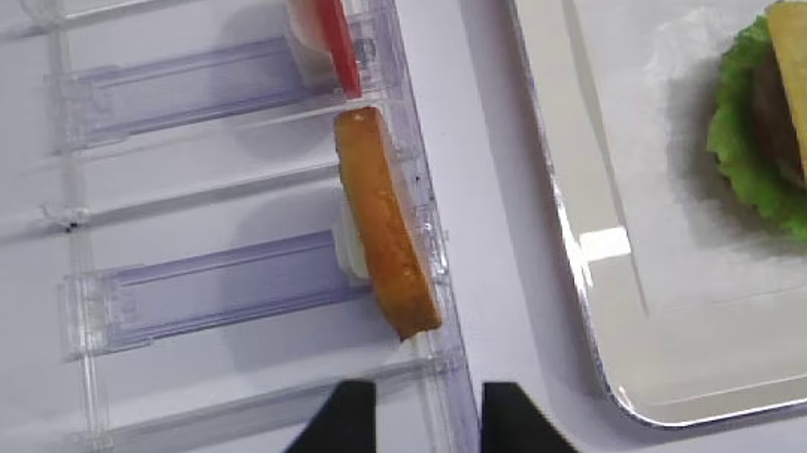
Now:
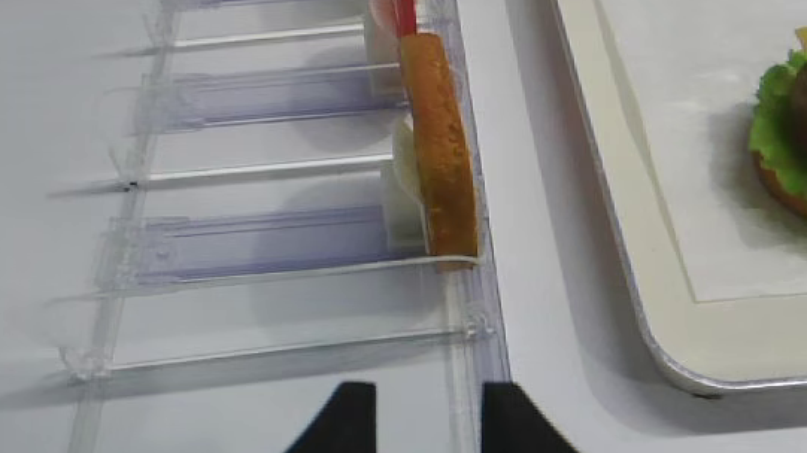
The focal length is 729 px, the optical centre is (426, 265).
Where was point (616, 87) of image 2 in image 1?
[570, 46]
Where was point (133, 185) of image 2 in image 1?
[74, 226]
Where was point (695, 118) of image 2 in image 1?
[653, 84]
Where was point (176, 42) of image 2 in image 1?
[66, 15]
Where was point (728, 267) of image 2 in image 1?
[679, 273]
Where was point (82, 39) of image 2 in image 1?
out of view
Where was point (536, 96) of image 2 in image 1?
[483, 63]
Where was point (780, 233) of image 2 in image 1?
[731, 228]
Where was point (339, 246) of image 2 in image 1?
[301, 279]
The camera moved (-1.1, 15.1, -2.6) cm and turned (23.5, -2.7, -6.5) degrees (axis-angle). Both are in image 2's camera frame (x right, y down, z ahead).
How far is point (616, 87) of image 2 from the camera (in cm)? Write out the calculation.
Match in image 1: (570, 46)
Lens distortion: small
With the camera's turn undone = (570, 46) rotated by (-23.5, 2.7, 6.5) degrees = (608, 370)
Shift in y = 370 − 87 = 283 px
Pixels from centre = 370 − 265 = 105 px
Depth = (focal length × move down − pixels from centre × move ahead) / shift = (729 × 15.1 − 105 × (-2.6)) / 283 = (11007.9 − (-273)) / 283 = 11280.9 / 283 = 39.9 cm
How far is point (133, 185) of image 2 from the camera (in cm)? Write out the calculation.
Match in image 1: (74, 226)
Lens distortion: small
With the camera's turn undone = (74, 226) rotated by (-23.5, 2.7, 6.5) degrees = (88, 493)
Shift in y = 493 − 185 = 308 px
Pixels from centre = 493 − 265 = 228 px
Depth = (focal length × move down − pixels from centre × move ahead) / shift = (729 × 15.1 − 228 × (-2.6)) / 308 = (11007.9 − (-592.8)) / 308 = 11600.7 / 308 = 37.7 cm
